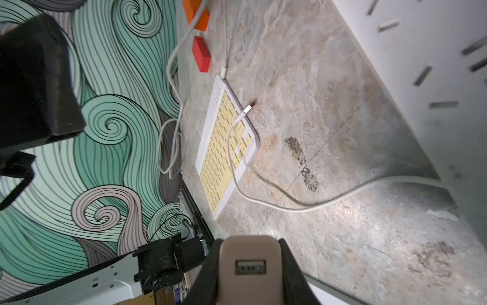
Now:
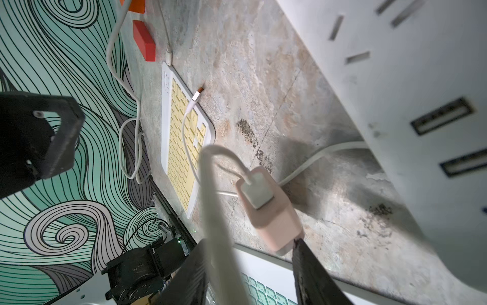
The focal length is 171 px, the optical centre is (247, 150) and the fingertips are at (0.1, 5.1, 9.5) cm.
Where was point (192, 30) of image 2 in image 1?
[252, 51]
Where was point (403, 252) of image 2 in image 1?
[463, 297]
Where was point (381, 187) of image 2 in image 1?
[443, 226]
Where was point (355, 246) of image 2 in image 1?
[405, 280]
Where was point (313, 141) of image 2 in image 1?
[369, 169]
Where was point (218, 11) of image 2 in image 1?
[283, 39]
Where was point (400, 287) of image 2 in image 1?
out of view
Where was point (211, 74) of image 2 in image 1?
[265, 92]
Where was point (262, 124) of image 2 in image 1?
[314, 144]
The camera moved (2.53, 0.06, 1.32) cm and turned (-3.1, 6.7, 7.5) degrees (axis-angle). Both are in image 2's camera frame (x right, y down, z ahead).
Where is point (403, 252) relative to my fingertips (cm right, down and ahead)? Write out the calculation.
In image 1: (463, 297)
Lens distortion: small
Without the rotation = (463, 297) rotated by (3.1, -6.7, -7.5) degrees = (425, 242)
Shift in x = 425 - 403 = 22 px
Pixels from centre = 425 - 247 = 178 px
Depth = (focal length · move right - pixels from centre · move ahead) / shift = (171 · 2.53 - 178 · 1.32) / 22 = (432.63 - 234.96) / 22 = 197.67 / 22 = 9.0 cm
Right of the camera ≈ 8.2 cm
Down from the camera ≈ 5.0 cm
Offset = (right, down, depth) - fingertips = (8.2, 5.0, 9.0) - (0.1, 5.1, 9.5) = (8.1, -0.1, -0.5) cm
If I closed now, would that point be between the fingertips? no
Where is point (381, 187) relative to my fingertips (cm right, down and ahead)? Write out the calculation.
In image 1: (443, 226)
Lens distortion: small
Without the rotation = (443, 226) rotated by (3.1, -6.7, -7.5) degrees = (406, 186)
Shift in x = 406 - 381 = 25 px
Pixels from centre = 406 - 247 = 159 px
Depth = (focal length · move right - pixels from centre · move ahead) / shift = (171 · 2.53 - 159 · 1.32) / 25 = (432.63 - 209.88) / 25 = 222.75 / 25 = 8.9 cm
Right of the camera ≈ 6.9 cm
Down from the camera ≈ 1.8 cm
Offset = (right, down, depth) - fingertips = (6.9, 1.8, 8.9) - (0.1, 5.1, 9.5) = (6.8, -3.3, -0.6) cm
If I closed now, would that point be between the fingertips? no
